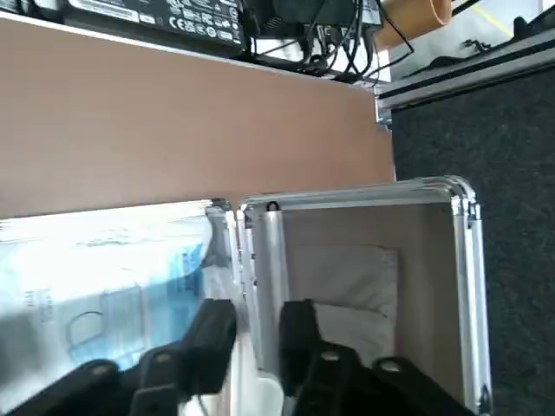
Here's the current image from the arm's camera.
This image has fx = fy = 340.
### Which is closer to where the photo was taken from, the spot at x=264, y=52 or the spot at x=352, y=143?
the spot at x=264, y=52

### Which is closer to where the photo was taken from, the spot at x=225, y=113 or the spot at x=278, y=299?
the spot at x=278, y=299

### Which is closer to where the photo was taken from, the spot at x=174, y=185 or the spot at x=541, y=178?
the spot at x=174, y=185

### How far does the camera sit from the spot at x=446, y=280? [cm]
18.5 cm

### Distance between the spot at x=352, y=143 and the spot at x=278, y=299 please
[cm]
36.7 cm

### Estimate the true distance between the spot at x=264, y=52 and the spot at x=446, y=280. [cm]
37.8 cm

